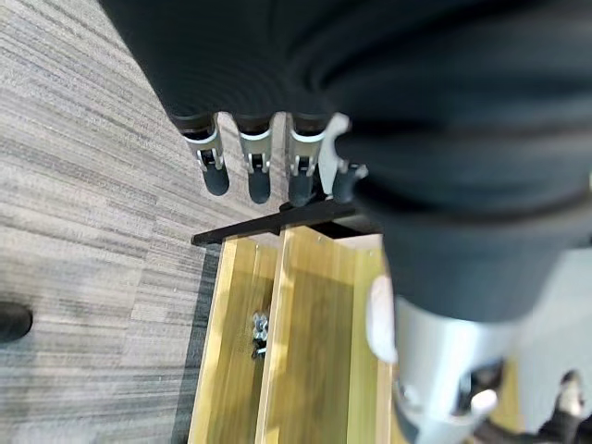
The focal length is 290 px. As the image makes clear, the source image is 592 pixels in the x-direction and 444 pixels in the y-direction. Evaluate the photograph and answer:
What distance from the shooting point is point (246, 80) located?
2.74 inches

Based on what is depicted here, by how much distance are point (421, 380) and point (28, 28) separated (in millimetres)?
787

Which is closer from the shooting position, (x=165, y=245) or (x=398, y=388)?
(x=398, y=388)

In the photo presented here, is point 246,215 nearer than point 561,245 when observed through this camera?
No

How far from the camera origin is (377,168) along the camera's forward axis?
62 millimetres

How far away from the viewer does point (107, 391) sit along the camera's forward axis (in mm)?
541

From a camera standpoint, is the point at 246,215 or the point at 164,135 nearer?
the point at 164,135

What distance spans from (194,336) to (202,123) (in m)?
0.654

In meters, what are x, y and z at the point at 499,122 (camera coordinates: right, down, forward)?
(0.029, -0.017, 0.043)

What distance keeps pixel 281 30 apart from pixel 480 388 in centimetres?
9.6

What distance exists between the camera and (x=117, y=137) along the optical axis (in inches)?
23.11

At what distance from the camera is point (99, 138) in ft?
1.853

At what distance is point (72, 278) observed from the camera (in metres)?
0.517

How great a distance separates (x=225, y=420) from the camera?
0.591 m

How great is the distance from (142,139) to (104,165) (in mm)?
101

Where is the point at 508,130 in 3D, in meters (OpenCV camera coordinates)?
(0.030, -0.016, 0.043)

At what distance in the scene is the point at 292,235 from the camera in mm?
516

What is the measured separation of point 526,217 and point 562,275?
512 millimetres

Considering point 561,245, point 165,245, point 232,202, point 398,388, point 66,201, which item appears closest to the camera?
point 561,245

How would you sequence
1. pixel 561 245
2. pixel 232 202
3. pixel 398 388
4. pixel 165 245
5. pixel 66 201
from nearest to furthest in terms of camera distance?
pixel 561 245 → pixel 398 388 → pixel 66 201 → pixel 165 245 → pixel 232 202

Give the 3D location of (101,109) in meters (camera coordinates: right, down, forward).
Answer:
(-0.401, -0.259, 0.571)

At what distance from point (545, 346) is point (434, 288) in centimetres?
49.8

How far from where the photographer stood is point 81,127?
545 mm
